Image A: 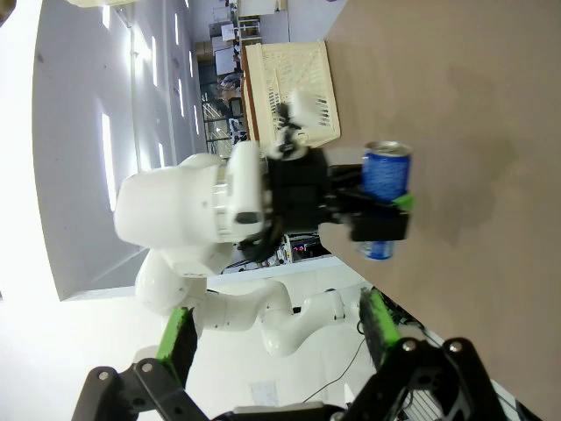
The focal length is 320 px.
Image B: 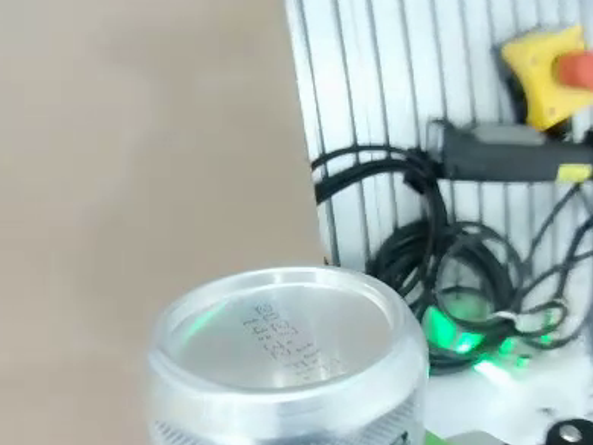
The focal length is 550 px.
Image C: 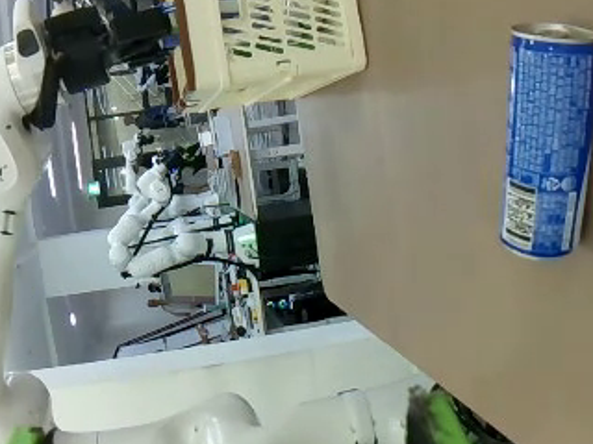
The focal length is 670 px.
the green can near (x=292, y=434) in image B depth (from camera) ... 8 cm
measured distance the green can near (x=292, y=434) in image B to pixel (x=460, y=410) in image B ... 44 cm
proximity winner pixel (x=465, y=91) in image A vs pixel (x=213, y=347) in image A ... pixel (x=465, y=91) in image A
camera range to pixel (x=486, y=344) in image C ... 56 cm
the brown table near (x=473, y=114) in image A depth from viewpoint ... 28 cm
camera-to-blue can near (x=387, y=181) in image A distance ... 31 cm
